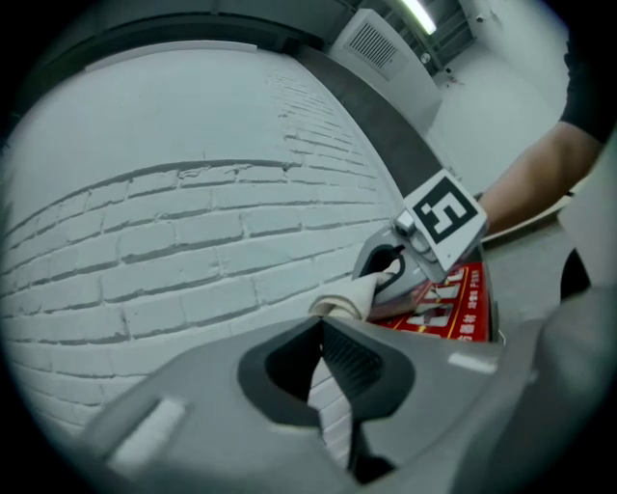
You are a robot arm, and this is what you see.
Figure out the depth difference between the spot at (308,179) and the closer spot at (423,192)
Report lengths in centimeters.

23.3 cm

Figure out the depth difference between the spot at (416,150) and the closer spot at (237,146)
Report lengths in centimeters.

14.1 cm

Figure out the depth difference between the spot at (266,211) and the closer spot at (412,284)
Report lengths in centimeters.

13.5 cm

I want to know how far the spot at (416,150) is from the spot at (412,284). Report lengths in centimeters.

57.9 cm

How far is the spot at (442,217) from me, looking through this camera in centimeters?

11.7 cm

